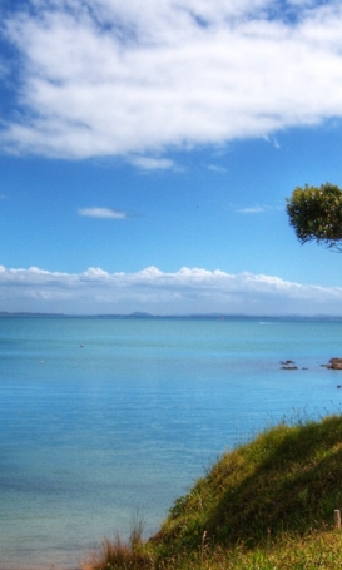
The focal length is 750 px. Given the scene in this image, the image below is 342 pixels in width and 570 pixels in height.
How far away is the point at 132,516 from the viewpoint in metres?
16.7

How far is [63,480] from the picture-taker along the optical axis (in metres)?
20.6

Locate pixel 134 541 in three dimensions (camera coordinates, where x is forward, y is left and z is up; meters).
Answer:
(12.01, 0.60, -4.24)

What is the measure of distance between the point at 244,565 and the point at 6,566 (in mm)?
6879

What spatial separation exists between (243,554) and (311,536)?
2.90 feet

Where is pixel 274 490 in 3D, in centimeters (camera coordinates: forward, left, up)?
(1276, -182, -360)

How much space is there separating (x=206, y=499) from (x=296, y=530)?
14.8ft

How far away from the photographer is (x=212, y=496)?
14.3m

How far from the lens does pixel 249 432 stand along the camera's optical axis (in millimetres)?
27067

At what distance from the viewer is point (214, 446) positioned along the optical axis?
25517mm

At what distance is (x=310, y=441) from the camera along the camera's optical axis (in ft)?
46.1

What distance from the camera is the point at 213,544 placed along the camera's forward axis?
1185 centimetres

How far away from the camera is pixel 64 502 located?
1793 centimetres

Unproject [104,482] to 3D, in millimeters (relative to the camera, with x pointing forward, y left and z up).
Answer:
(20188, 1832, -5456)

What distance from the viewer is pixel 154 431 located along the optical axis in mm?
29090

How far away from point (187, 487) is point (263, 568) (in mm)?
12294

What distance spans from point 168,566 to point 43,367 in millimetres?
58715

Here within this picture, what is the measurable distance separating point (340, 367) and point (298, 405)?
1197 inches
